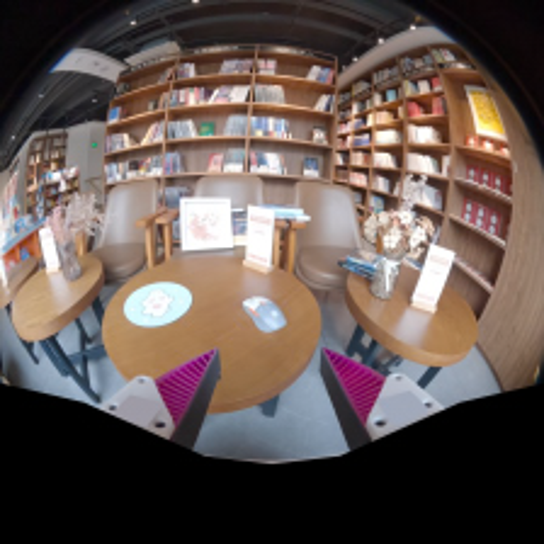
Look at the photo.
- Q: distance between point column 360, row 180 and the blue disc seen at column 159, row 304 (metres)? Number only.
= 3.58
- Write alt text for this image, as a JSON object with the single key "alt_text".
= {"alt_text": "Fisheye view from a gripper of round wooden tables and chairs in front of tall shelves filled with books"}
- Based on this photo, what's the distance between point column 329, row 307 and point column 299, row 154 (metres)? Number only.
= 1.66
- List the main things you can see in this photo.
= Round tables, chairs, bookshelves, books, a mouse, a framed picture, signs, dried flowers, gripper jaws
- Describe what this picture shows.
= A gripper with pink-lined jaws faces a round wooden table holding a computer mouse, a light blue disc, a framed picture and a sign, with chairs and tall bookshelves behind it.
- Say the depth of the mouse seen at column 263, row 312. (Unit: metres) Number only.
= 0.47
